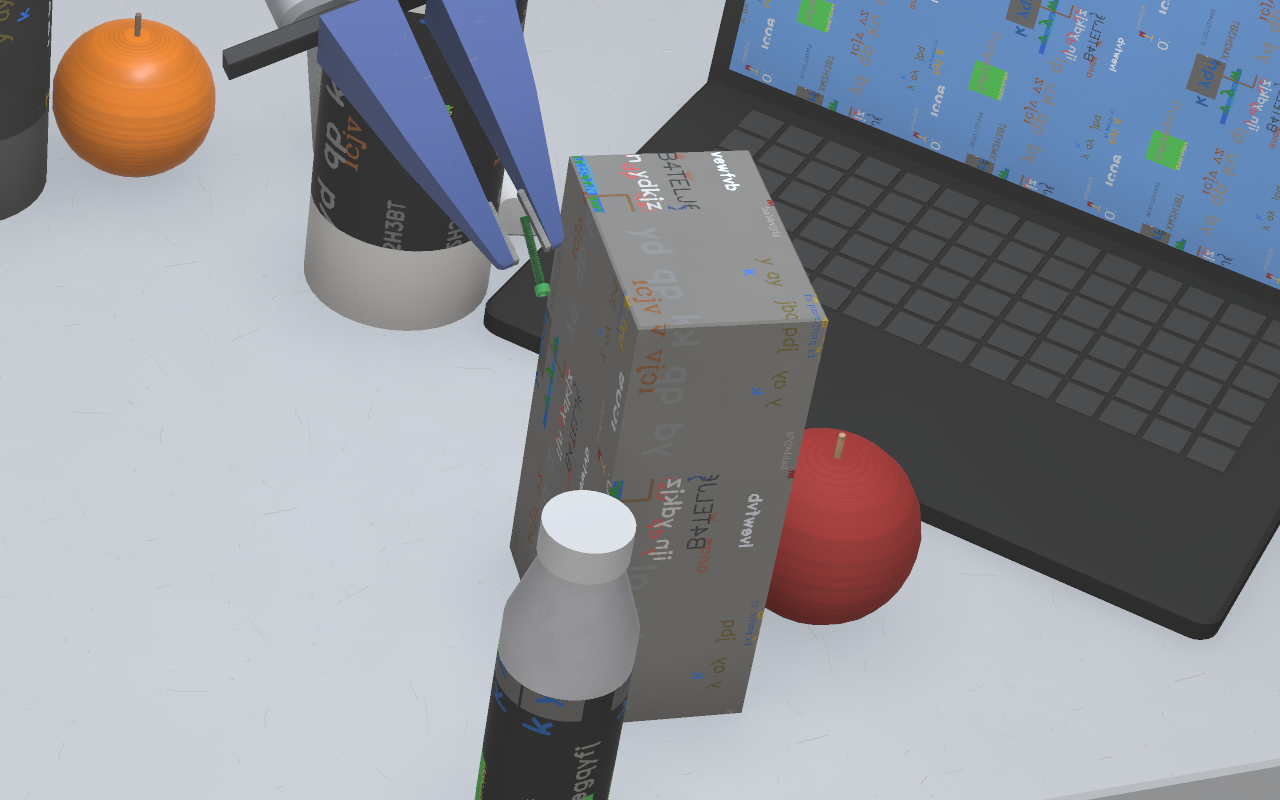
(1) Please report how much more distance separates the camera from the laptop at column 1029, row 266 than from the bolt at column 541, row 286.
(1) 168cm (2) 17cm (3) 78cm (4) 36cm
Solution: (4)
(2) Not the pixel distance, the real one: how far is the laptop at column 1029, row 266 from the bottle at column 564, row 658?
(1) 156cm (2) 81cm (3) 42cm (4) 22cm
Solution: (3)
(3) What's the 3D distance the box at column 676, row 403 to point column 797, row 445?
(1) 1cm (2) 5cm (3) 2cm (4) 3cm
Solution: (2)
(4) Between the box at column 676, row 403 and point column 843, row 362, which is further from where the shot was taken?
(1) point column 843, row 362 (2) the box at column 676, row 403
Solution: (1)
